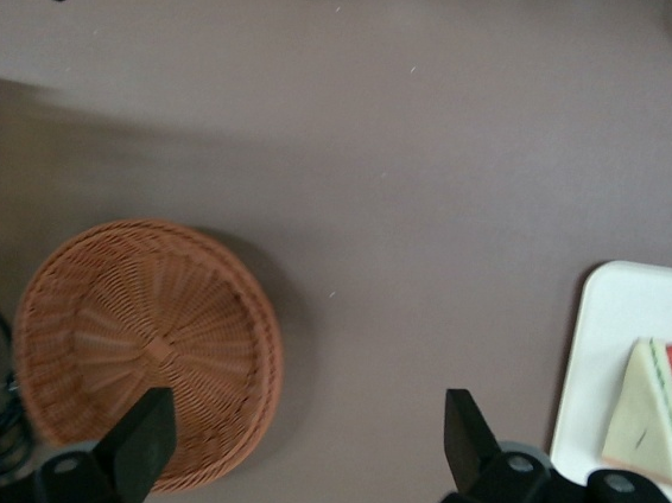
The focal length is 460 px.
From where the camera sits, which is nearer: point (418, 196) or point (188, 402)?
point (418, 196)

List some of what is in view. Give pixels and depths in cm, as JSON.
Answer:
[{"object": "sandwich", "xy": [665, 414], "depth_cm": 42.7}, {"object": "basket", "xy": [143, 343], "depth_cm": 52.8}, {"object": "tray", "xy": [612, 350], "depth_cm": 48.1}]

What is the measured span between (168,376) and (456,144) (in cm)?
41.1

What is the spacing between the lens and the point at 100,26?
515mm

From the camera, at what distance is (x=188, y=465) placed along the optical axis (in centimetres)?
50.1

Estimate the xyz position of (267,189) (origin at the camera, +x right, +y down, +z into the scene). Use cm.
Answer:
(-7.5, -6.9, 50.9)

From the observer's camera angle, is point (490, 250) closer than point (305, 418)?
Yes

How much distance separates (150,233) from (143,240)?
2.5 centimetres

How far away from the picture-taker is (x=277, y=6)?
49.2 cm

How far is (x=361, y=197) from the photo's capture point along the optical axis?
1.636 feet

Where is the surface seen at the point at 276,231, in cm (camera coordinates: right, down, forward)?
(-6.6, -2.2, 51.1)

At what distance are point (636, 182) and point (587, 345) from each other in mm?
179

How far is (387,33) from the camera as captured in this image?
0.48 meters

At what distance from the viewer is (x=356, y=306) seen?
509 millimetres

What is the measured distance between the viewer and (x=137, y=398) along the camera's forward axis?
0.53m

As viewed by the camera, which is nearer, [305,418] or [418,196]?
[418,196]

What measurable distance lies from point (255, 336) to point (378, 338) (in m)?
0.13

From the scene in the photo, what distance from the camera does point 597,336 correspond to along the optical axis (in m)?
0.48
